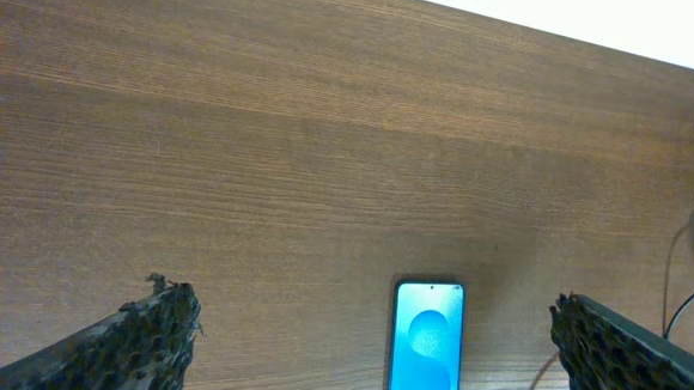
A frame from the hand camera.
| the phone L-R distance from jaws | 0.044 m right. |
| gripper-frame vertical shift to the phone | 0.246 m down. |
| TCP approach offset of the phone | 0.210 m. |
